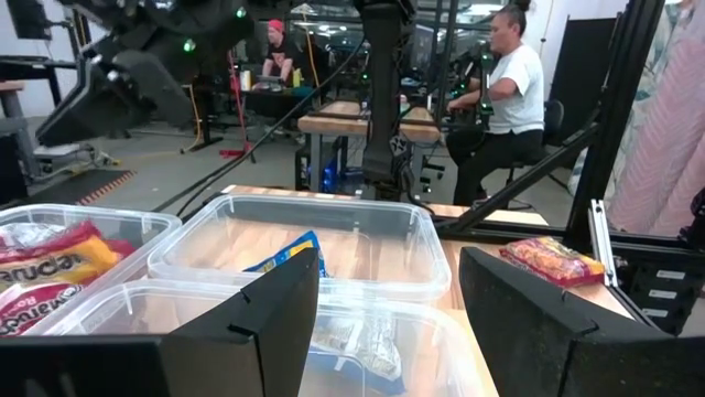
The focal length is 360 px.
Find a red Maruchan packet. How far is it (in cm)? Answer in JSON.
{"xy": [74, 257], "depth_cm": 28.0}
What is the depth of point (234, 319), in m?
0.063
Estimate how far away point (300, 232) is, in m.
0.452
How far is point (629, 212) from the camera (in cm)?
325.2
